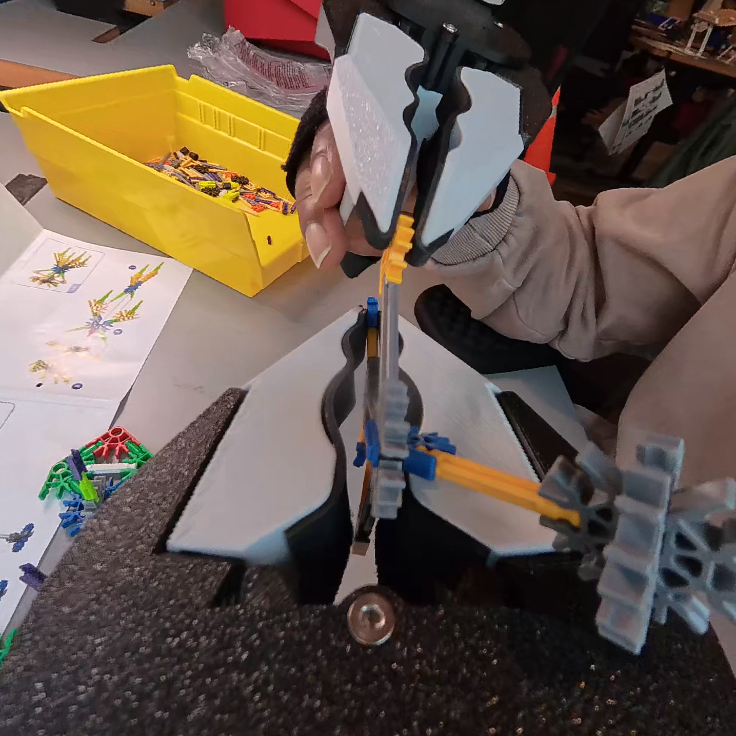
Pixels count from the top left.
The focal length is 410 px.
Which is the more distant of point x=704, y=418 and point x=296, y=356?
Point x=704, y=418

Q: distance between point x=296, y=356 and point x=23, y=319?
36.4 cm

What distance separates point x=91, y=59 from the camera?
58.2 cm

